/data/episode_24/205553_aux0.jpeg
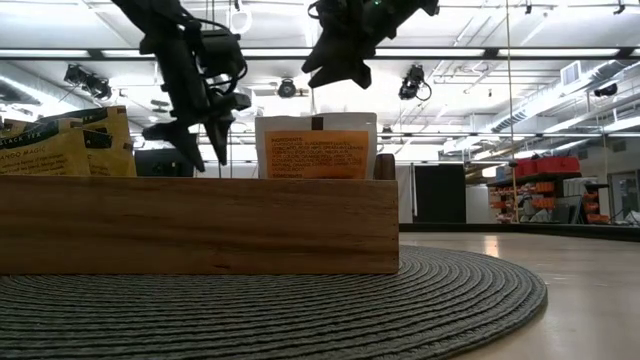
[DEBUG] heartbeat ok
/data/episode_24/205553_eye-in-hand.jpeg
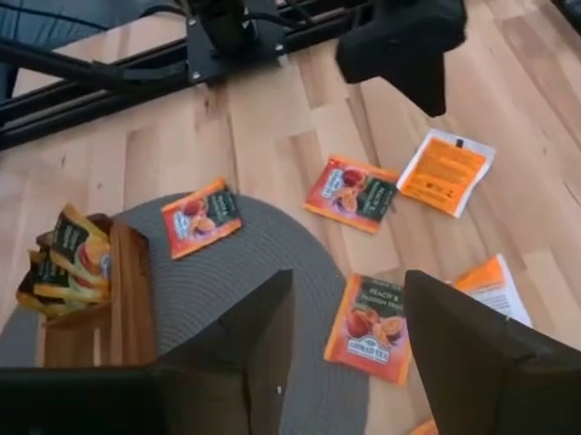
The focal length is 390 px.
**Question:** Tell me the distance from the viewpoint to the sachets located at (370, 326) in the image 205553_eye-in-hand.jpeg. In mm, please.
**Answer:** 311 mm

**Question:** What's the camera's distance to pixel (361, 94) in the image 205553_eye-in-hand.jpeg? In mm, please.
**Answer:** 432 mm

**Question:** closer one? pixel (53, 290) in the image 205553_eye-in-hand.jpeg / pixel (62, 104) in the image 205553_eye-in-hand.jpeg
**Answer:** Pixel (53, 290) in the image 205553_eye-in-hand.jpeg

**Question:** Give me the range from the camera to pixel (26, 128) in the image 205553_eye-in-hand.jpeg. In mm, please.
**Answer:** 544 mm

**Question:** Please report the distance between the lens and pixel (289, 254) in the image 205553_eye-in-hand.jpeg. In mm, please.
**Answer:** 366 mm

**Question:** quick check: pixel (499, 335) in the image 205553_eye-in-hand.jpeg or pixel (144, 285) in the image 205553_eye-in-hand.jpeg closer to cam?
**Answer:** Pixel (499, 335) in the image 205553_eye-in-hand.jpeg

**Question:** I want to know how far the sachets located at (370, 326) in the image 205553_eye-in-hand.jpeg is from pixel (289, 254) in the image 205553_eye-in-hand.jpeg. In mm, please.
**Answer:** 101 mm

